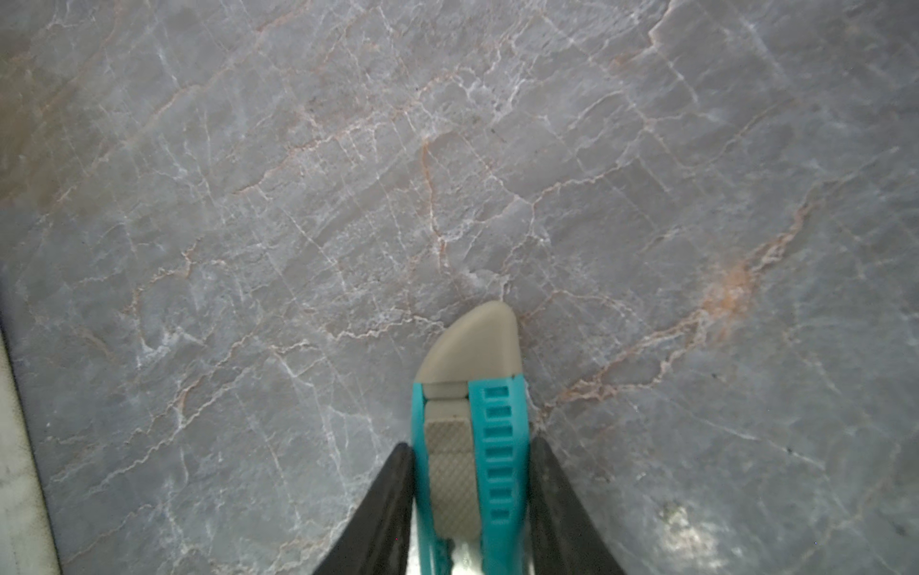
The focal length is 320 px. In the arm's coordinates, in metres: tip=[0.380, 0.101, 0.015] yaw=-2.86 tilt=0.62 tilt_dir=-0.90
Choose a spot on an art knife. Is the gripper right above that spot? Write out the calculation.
Art knife: at (473, 397)
Where the gripper would land: (468, 464)
Error right in the picture ≈ 0.004 m
Error up in the picture ≈ 0.020 m
Picture right, in the arm's axes = (cos(yaw), sin(yaw)) = (cos(-2.86), sin(-2.86)) = (-0.961, -0.278)
Picture up, in the arm's axes = (-sin(yaw), cos(yaw)) = (0.278, -0.961)
Move = error right × picture right + error up × picture up = 0.004 × (-0.961, -0.278) + 0.020 × (0.278, -0.961) = (0.002, -0.020) m
Target = tip + move = (0.380, 0.101) + (0.002, -0.020) = (0.382, 0.081) m
Length of the move = √(0.002² + (-0.020)²) = 0.02010 m
Lined up (within 0.02 m)? 0.02010 ≥ 0.02, so no
